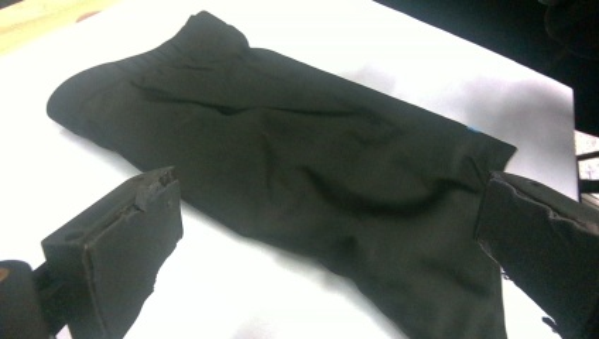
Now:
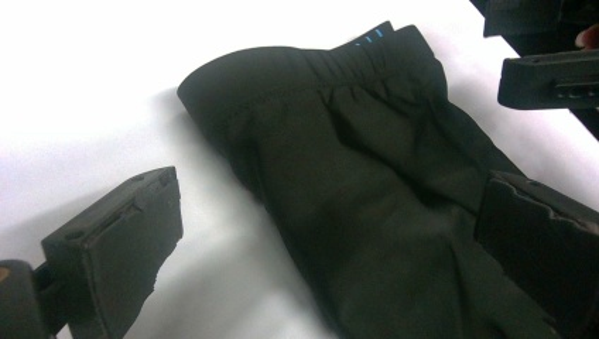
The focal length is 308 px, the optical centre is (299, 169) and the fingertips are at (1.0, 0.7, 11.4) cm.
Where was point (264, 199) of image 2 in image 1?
[114, 148]
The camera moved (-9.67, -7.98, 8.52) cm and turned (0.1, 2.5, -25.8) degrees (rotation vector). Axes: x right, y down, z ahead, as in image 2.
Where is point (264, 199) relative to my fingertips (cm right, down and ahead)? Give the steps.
Match in image 1: (114, 148)
Lens distortion: small
Without the rotation = (114, 148) rotated by (-0.1, -2.5, 25.8) degrees = (124, 65)
Parallax in x = 124 - 264 = -140 px
Pixels from centre = 124 - 299 = -175 px
Depth = (focal length * move right - pixels from centre * move ahead) / parallax = (308 * (-9.67) - (-175) * 8.52) / (-140) = (-2978.36 - (-1491)) / (-140) = -1487.36 / (-140) = 10.6 cm
Right of the camera = (x - centre x) * depth / focal length = (264 - 299) * 10.6 / 308 = -1.2 cm
Down from the camera = (y - centre y) * depth / focal length = (199 - 169) * 10.6 / 308 = 1.0 cm
Offset = (right, down, depth) - fingertips = (-1.2, 1.0, 10.6) - (1.0, 0.7, 11.4) = (-2.2, 0.3, -0.8) cm
Between the fingers? maybe
